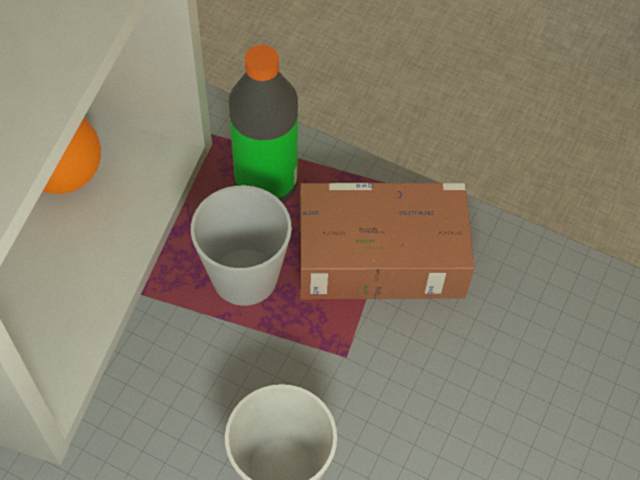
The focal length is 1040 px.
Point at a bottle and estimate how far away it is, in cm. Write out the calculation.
Pixel: (264, 126)
Edge pixels: (230, 124), (297, 124)
Span in the image = 297 − 230 = 67 px
True span ≈ 6.2 cm
Distance = focal length × true span ÷ span in the image = 1040 × 6.2 ÷ 67 = 96.2 cm
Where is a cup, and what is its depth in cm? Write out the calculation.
Pixel: (242, 242)
Edge pixels: (222, 189), (271, 292)
Span in the image = √((271 − 222)² + (292 − 189)²) = 114 px
True span ≈ 11.1 cm
Distance = focal length × true span ÷ span in the image = 1040 × 11.1 ÷ 114 = 101.3 cm
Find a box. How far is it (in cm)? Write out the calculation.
Pixel: (384, 241)
Edge pixels: (300, 241), (470, 241)
Span in the image = 470 − 300 = 170 px
True span ≈ 15.9 cm
Distance = focal length × true span ÷ span in the image = 1040 × 15.9 ÷ 170 = 97.3 cm
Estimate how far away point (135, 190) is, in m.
1.047
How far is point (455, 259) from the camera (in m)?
0.965
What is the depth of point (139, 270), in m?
1.001
